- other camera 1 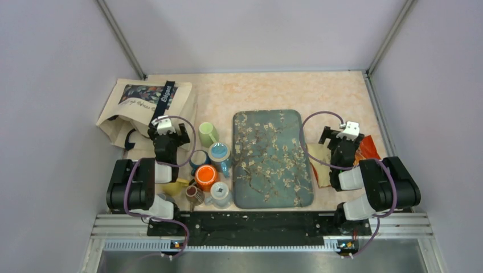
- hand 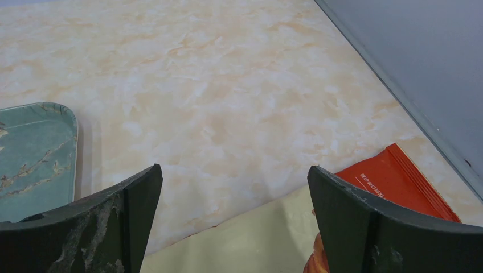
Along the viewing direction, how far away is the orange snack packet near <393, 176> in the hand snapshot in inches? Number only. 8.4
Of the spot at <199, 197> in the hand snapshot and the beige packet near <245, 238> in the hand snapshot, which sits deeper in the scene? spot at <199, 197> in the hand snapshot
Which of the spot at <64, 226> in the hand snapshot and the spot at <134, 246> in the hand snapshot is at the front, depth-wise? spot at <64, 226> in the hand snapshot
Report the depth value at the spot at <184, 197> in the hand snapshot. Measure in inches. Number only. 8.6
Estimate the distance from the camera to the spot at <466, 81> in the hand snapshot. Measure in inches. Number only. 10.4
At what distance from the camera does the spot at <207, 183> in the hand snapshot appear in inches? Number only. 8.9
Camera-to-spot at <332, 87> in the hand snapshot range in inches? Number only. 11.6
